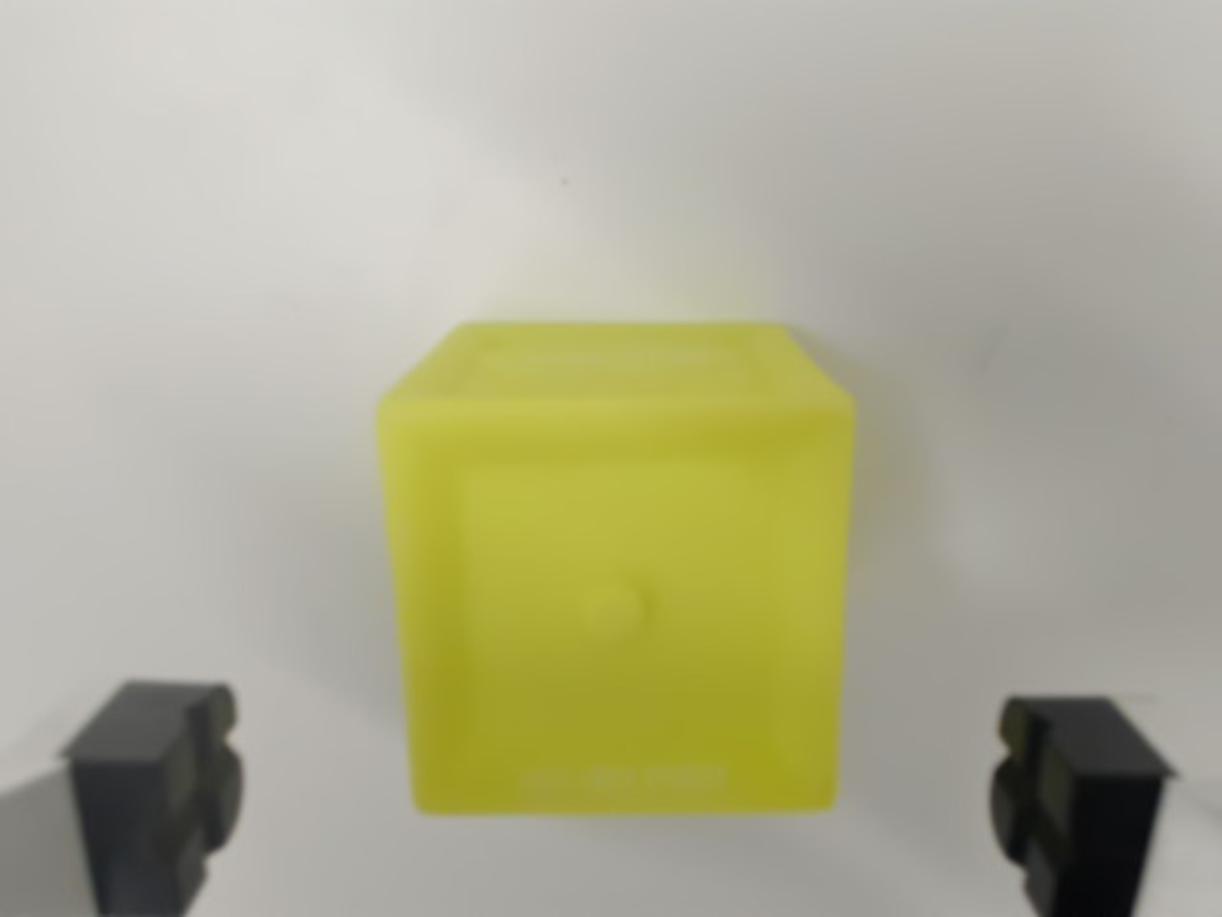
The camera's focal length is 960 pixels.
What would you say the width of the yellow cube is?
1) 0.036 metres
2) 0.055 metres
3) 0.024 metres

2) 0.055 metres

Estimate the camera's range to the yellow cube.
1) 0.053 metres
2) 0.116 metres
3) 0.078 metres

2) 0.116 metres

